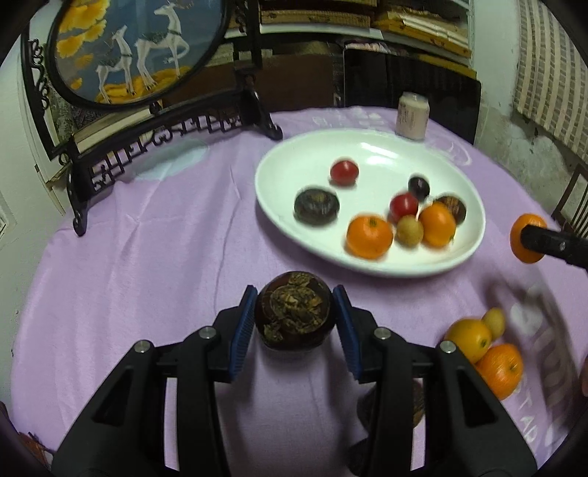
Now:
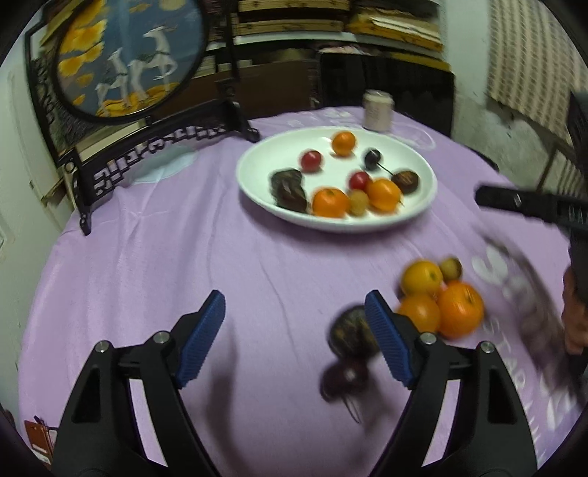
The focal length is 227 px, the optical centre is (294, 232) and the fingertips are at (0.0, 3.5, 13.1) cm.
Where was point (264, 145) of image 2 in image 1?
[288, 146]
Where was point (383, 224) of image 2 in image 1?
[430, 271]
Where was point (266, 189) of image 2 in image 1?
[289, 207]
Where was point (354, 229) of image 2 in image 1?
[396, 274]
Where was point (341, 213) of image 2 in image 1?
[383, 251]
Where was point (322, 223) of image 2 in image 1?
[359, 265]
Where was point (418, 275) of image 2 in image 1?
[467, 339]
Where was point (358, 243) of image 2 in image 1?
[399, 288]
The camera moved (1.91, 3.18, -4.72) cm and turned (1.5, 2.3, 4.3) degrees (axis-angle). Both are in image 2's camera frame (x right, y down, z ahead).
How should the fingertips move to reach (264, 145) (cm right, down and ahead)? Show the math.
In image 1: (288, 146)
Lens distortion: too large to triangulate
Depth ≈ 32.5 cm
Right of the camera ≈ -4.6 cm
Down from the camera ≈ -13.3 cm
From the fingertips = (right, down, depth) − fingertips = (-4.6, -13.3, 32.5) − (0.0, 3.5, 13.1) = (-4.6, -16.8, 19.4) cm
Would the fingertips close on that exact spot? no
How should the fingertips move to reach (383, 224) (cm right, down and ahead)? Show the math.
In image 1: (430, 271)
Lens distortion: too large to triangulate
Depth ≈ 18.8 cm
Right of the camera ≈ 7.8 cm
Down from the camera ≈ -0.8 cm
From the fingertips = (right, down, depth) − fingertips = (7.8, -0.8, 18.8) − (0.0, 3.5, 13.1) = (7.8, -4.3, 5.7) cm
Would the fingertips close on that exact spot? no
